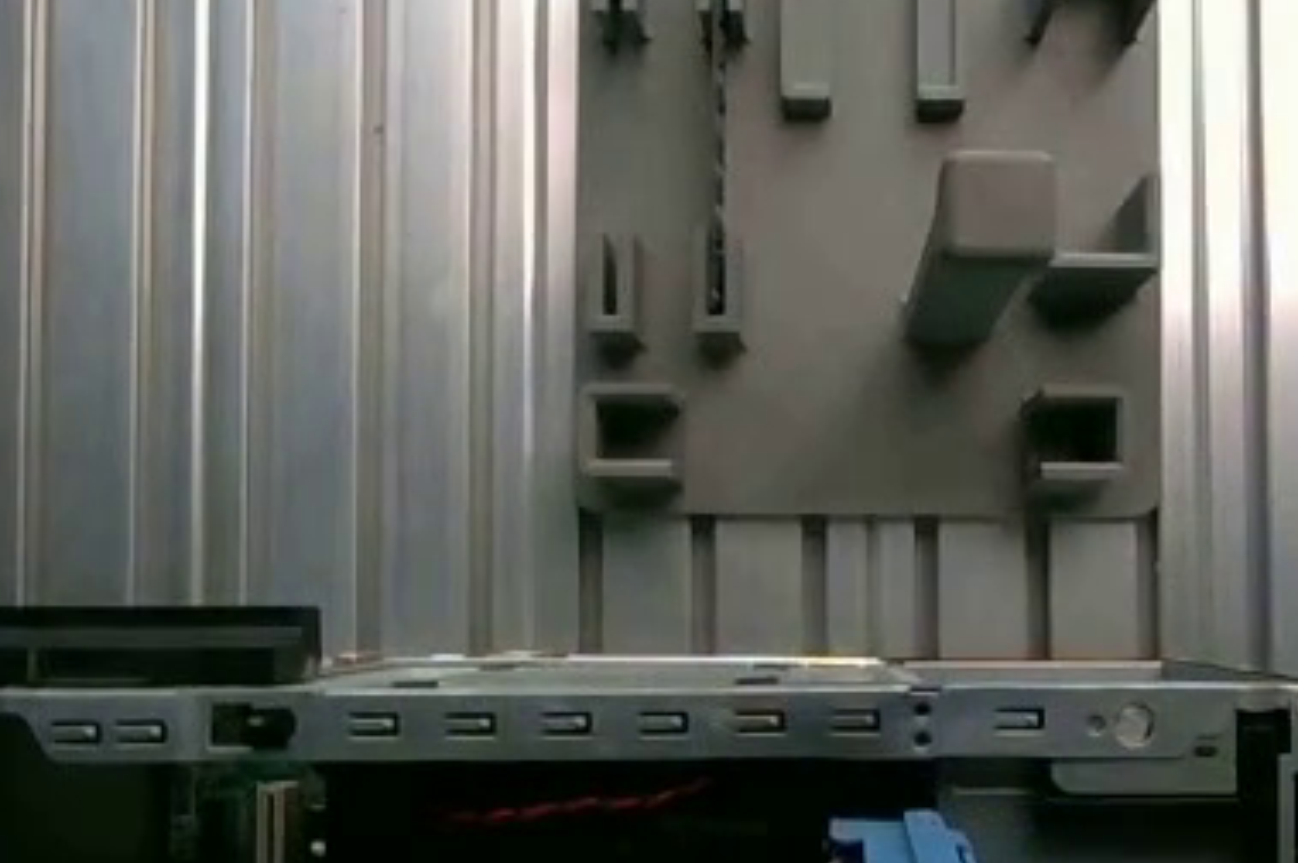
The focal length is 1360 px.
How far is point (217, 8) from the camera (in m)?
0.48
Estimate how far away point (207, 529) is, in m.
0.48
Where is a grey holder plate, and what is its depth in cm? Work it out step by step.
Pixel: (816, 337)
Opposite edges: (580, 207), (1155, 207)
Apparent span = 1155 - 580 = 575 px
Real span: about 19.9 cm
Distance = focal length * real span / apparent span = 1360 * 19.9 / 575 = 47.1 cm
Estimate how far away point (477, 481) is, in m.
0.48
